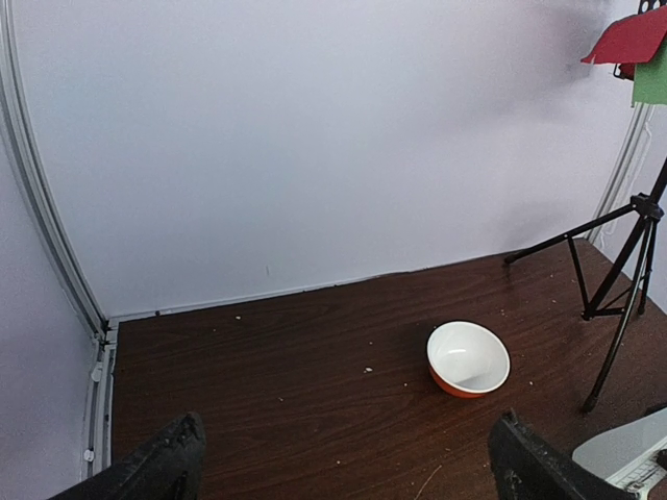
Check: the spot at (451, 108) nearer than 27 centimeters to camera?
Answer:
no
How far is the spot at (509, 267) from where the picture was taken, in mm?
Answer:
681 millimeters
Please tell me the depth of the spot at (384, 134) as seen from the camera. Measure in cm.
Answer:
47.5 centimeters
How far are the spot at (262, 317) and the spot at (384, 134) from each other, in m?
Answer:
0.327 meters
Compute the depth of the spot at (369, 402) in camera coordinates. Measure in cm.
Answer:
42.7 centimeters
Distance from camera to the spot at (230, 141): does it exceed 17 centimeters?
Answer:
yes
